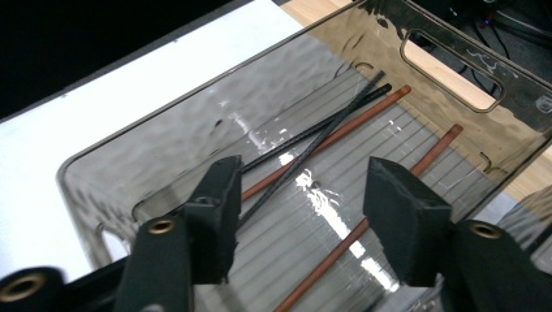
Query: Estimate the camera's range to the point at [492, 107]. Measure in mm.
Result: 203
Query: Along the viewing direction, how far away is the point at [333, 107] (mm)?
Result: 259
Query: Estimate how far the point at [163, 232] lies from the point at [510, 147] in the physical scene. Measure in mm.
Result: 239
Query: The point at [108, 222] is how far from the camera (mm)?
Result: 172
Query: quick q: the point at [337, 29] farther from cam than the point at [111, 39]?
Result: nope
